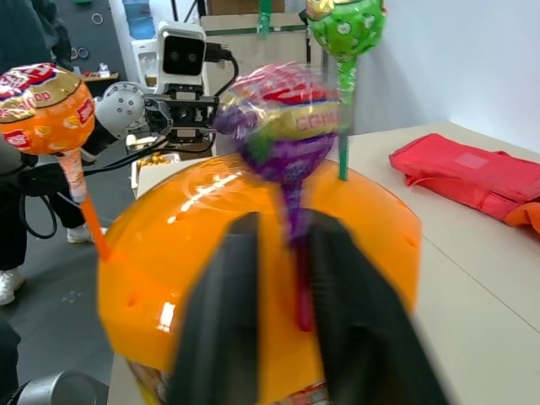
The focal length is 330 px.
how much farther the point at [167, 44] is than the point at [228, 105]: 0.221 m
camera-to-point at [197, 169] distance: 0.184 m
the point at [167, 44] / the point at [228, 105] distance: 0.265 m
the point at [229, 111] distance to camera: 0.089 m
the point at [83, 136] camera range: 0.152 m
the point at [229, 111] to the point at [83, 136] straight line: 0.097 m
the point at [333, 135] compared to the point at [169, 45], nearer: the point at [333, 135]
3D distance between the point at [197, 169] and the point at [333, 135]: 0.115 m
